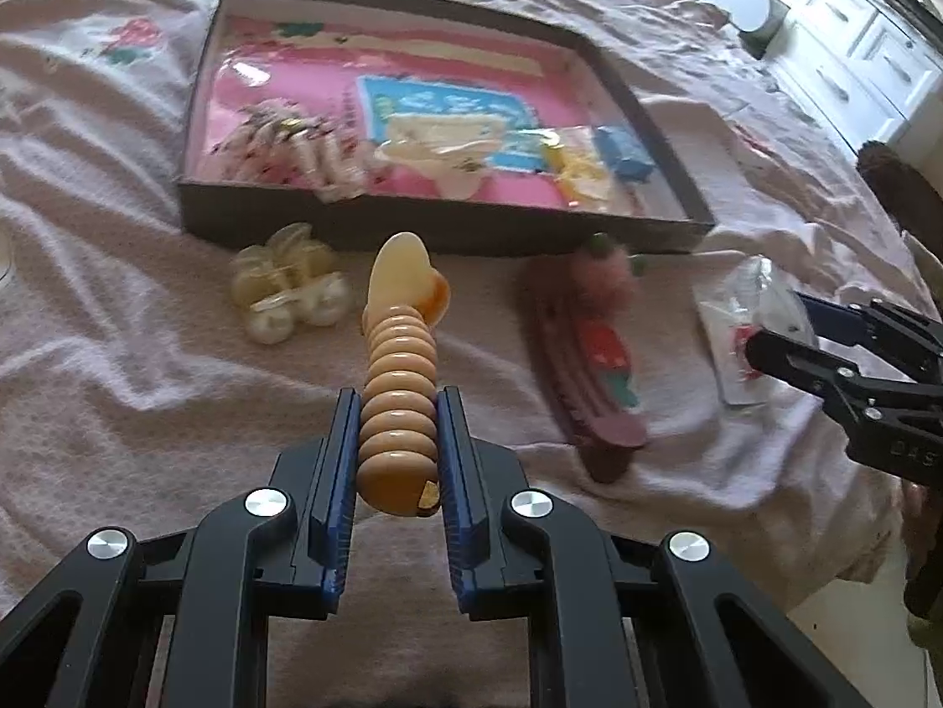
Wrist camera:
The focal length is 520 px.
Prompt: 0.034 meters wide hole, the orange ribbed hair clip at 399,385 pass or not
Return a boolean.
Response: true

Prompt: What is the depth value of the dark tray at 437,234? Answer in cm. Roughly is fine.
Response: Around 23 centimeters.

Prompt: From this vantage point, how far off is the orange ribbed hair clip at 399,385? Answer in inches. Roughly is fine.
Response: Roughly 5 inches from the viewpoint.

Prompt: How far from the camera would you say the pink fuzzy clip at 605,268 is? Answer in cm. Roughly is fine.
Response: 24 centimeters from the camera.

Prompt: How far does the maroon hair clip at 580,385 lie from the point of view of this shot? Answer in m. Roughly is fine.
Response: Roughly 0.20 meters.

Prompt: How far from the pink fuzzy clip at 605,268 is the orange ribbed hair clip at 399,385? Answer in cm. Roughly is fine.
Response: Just about 16 centimeters.

